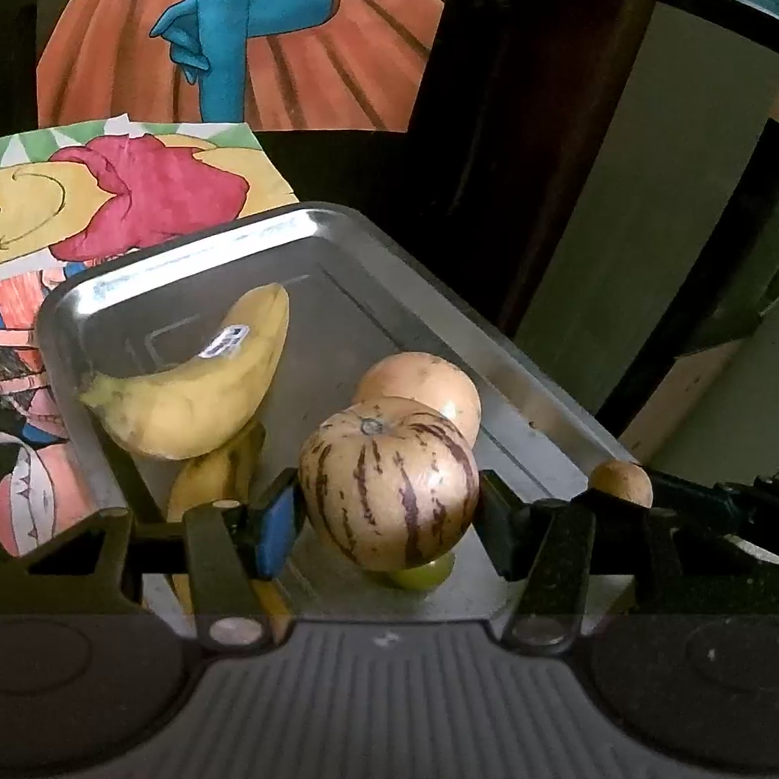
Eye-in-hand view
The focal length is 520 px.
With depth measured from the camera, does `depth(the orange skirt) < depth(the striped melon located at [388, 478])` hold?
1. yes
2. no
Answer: 2
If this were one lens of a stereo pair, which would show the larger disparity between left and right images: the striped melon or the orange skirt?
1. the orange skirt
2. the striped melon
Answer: 2
